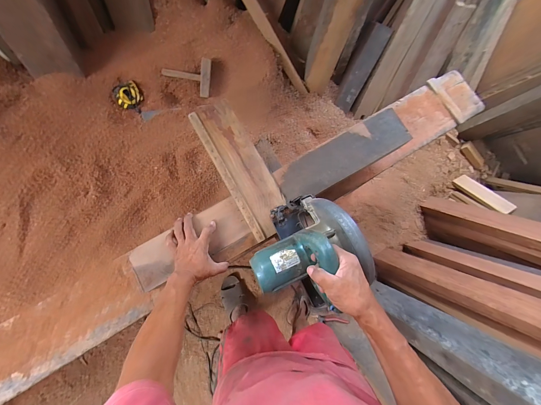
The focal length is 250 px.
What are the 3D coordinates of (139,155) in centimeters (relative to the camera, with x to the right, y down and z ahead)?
(-40.1, -14.2, 74.8)

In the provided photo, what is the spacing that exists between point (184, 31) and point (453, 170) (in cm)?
151.0

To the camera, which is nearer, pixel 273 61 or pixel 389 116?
pixel 389 116

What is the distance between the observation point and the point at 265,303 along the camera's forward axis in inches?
49.33

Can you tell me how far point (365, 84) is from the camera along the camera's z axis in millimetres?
1136

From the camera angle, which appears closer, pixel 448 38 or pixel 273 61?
pixel 273 61

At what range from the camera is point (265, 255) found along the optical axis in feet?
1.607

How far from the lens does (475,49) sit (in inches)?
41.29

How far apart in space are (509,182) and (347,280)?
60.98 inches

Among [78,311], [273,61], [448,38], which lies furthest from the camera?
[448,38]

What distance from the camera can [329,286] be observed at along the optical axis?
39.5cm

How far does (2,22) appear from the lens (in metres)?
0.573

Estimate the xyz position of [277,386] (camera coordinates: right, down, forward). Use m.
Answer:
(0.011, 0.275, 0.367)

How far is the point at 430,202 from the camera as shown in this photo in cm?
134.6

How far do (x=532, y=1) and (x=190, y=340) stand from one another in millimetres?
2145

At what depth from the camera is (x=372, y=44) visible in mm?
1023

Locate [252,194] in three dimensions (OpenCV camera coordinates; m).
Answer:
(-0.047, -0.021, 0.649)

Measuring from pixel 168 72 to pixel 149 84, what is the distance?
73mm

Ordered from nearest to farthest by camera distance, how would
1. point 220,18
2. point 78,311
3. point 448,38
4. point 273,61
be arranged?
point 78,311
point 220,18
point 273,61
point 448,38

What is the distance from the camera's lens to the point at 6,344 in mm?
607

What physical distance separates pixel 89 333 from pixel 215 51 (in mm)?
896

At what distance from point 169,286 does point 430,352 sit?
90.3 centimetres

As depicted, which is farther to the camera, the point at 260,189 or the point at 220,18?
the point at 220,18
